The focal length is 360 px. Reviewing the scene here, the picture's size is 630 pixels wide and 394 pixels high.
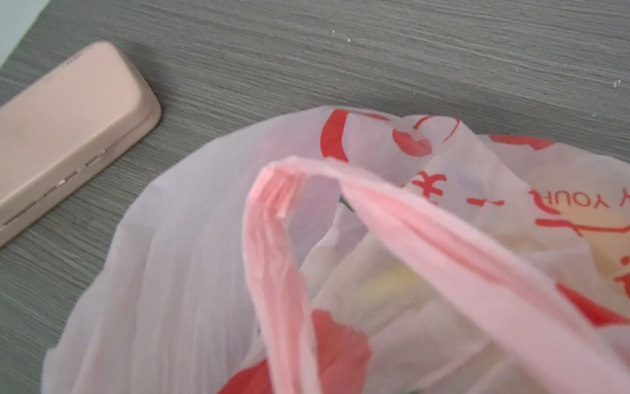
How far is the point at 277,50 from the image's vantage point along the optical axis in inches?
11.12

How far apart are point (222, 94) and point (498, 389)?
0.829 ft

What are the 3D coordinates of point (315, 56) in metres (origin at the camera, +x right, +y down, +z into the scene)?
(0.001, -0.100, 0.273)

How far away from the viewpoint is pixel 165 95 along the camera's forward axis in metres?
0.295

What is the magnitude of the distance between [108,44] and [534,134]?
0.301 m

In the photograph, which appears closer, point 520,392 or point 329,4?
point 520,392

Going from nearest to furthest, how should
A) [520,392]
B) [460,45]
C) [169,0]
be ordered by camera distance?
[520,392] → [460,45] → [169,0]

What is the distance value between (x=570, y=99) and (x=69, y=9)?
419 millimetres

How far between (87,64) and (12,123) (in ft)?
0.197

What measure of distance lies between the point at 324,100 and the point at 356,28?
0.208 ft

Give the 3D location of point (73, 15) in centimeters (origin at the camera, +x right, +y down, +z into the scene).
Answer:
(-20.9, -15.1, 34.7)

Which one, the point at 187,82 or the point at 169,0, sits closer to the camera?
the point at 187,82

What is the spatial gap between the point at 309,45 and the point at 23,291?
0.248 m

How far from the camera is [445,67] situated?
24.3 centimetres

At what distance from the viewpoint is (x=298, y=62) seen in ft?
0.901

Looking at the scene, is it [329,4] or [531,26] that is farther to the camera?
[329,4]

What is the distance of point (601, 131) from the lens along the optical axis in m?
0.202

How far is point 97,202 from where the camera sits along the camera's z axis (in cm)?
27.9

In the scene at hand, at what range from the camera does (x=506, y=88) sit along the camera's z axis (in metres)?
0.227

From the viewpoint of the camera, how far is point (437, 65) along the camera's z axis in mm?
245

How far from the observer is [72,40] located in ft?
1.109

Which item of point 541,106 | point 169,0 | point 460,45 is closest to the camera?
point 541,106

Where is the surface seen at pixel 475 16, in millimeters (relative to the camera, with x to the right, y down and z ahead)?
(120, -126, 249)
